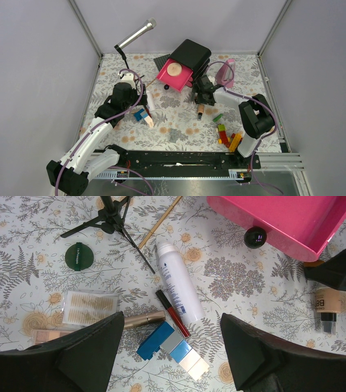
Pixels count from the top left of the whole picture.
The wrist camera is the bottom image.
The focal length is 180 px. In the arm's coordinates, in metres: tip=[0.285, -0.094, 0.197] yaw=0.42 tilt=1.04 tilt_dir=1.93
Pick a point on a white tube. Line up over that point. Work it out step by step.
White tube: pixel (179, 292)
Going straight down, the gripper lands at: (163, 321)
Error right in the image ≈ 0.029 m
Error up in the image ≈ 0.050 m
Image right, in the arm's axes = (cos(yaw), sin(yaw)) = (cos(0.42), sin(0.42)) = (0.913, 0.408)
Image up, in the arm's axes = (-sin(yaw), cos(yaw)) = (-0.408, 0.913)
Move = error right × image right + error up × image up = 0.029 × (0.913, 0.408) + 0.050 × (-0.408, 0.913) = (0.006, 0.057) m
New position = tip + move = (0.285, -0.094) + (0.006, 0.057) = (0.291, -0.037) m
Length of the move = √(0.006² + 0.057²) = 0.057 m
Lined up to begin with (within 0.02 m)? 0.057 ≥ 0.02, so no
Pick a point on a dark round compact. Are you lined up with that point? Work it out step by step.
Dark round compact: pixel (79, 256)
Going straight down, the gripper lands at: (163, 321)
Error right in the image ≈ -0.155 m
Error up in the image ≈ 0.116 m
Image right, in the arm's axes = (cos(yaw), sin(yaw)) = (cos(0.42), sin(0.42)) = (0.913, 0.408)
Image up, in the arm's axes = (-sin(yaw), cos(yaw)) = (-0.408, 0.913)
Move = error right × image right + error up × image up = -0.155 × (0.913, 0.408) + 0.116 × (-0.408, 0.913) = (-0.189, 0.043) m
New position = tip + move = (0.285, -0.094) + (-0.189, 0.043) = (0.096, -0.051) m
Length of the move = √((-0.189)² + 0.043²) = 0.194 m
Lined up (within 0.02 m)? 0.194 ≥ 0.02, so no
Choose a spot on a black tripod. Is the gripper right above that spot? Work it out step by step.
Black tripod: pixel (110, 220)
Going straight down, the gripper lands at: (163, 321)
Error right in the image ≈ -0.088 m
Error up in the image ≈ 0.159 m
Image right, in the arm's axes = (cos(yaw), sin(yaw)) = (cos(0.42), sin(0.42)) = (0.913, 0.408)
Image up, in the arm's axes = (-sin(yaw), cos(yaw)) = (-0.408, 0.913)
Move = error right × image right + error up × image up = -0.088 × (0.913, 0.408) + 0.159 × (-0.408, 0.913) = (-0.145, 0.109) m
New position = tip + move = (0.285, -0.094) + (-0.145, 0.109) = (0.140, 0.015) m
Length of the move = √((-0.145)² + 0.109²) = 0.181 m
Lined up (within 0.02 m)? 0.181 ≥ 0.02, so no
